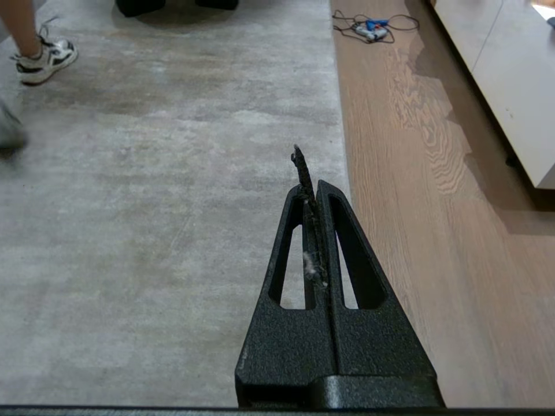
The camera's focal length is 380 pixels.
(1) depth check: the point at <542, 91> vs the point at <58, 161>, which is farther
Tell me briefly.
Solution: It's the point at <58, 161>.
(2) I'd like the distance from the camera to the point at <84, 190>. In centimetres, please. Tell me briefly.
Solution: 104.4cm from the camera.
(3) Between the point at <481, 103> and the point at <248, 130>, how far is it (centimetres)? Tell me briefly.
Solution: About 87.6cm, straight-line.
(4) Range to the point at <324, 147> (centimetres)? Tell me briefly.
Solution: Around 119.3cm.
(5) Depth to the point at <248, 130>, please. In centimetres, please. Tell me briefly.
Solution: It's 123.4cm away.
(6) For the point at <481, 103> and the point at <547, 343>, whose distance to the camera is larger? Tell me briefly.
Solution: It's the point at <481, 103>.
